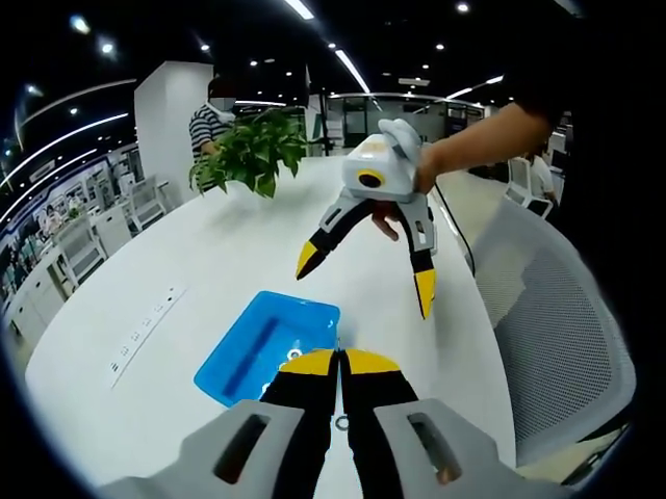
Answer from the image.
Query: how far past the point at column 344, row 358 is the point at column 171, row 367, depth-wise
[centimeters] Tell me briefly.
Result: Approximately 12cm.
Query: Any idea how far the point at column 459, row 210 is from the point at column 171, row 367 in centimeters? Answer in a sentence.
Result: That's roughly 305cm.
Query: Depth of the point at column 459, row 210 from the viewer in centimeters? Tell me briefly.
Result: 255cm, roughly.
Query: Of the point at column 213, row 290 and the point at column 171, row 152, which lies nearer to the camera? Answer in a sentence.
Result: It looks like the point at column 213, row 290 is nearer.
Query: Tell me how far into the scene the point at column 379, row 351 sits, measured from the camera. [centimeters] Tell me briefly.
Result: About 27cm from the camera.
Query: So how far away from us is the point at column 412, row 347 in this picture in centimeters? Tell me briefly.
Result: Maybe 26cm.
